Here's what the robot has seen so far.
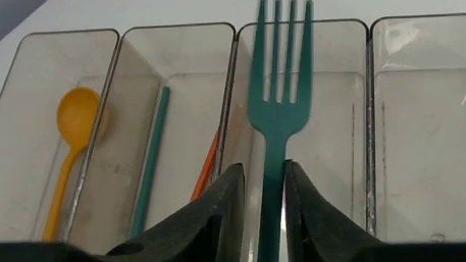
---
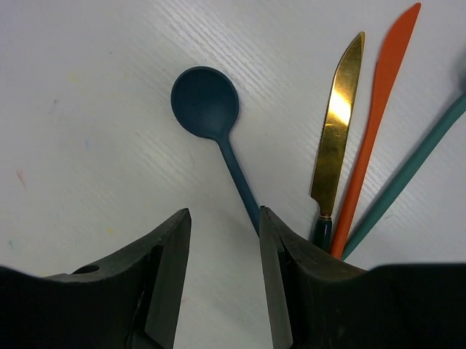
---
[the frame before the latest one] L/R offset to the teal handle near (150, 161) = left by 84 mm
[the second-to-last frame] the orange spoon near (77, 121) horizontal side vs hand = left
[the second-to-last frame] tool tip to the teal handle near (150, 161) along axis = 78 mm
